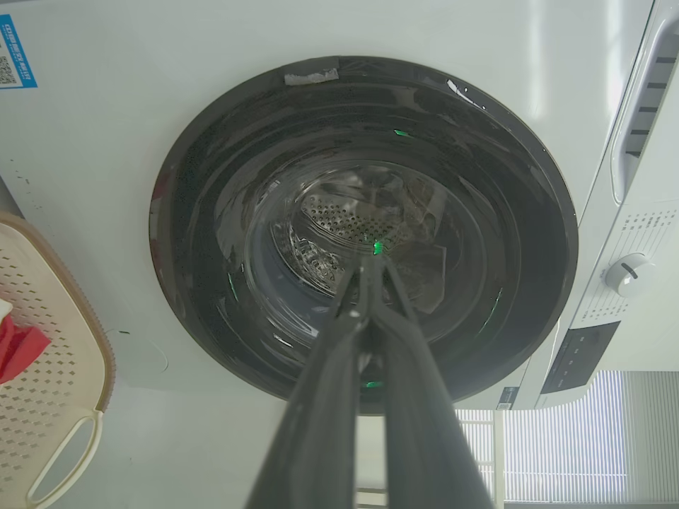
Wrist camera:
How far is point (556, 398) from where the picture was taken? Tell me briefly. Estimated at 601 millimeters.
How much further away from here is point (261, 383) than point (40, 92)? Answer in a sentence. That's about 126 millimeters.
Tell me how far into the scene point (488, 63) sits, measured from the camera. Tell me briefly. Roughly 295 millimeters.
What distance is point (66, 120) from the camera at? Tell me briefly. Roughly 405 millimeters.
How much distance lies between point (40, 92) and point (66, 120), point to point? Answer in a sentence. I'd say 37 millimeters.
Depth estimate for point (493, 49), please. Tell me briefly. About 288 millimeters from the camera.
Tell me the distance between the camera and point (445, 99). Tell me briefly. 297 millimeters.
